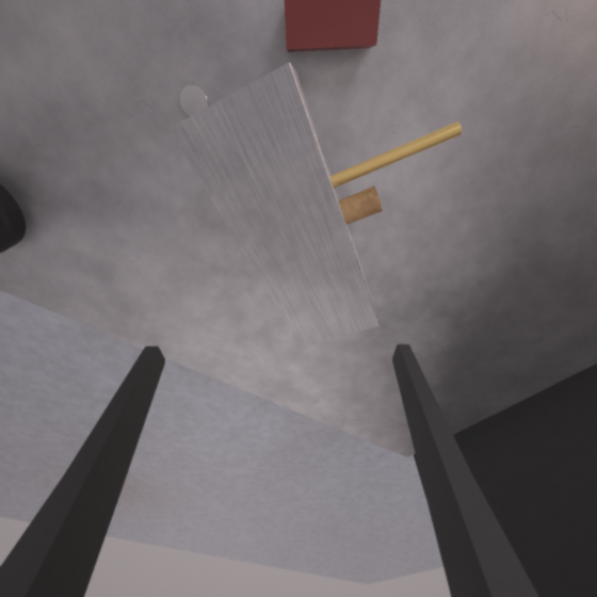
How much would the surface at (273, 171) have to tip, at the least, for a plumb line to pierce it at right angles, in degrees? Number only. 0
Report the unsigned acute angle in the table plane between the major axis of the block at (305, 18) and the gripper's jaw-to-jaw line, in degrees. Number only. 2
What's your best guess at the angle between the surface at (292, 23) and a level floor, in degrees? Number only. 0
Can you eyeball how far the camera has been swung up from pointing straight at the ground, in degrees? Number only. 37
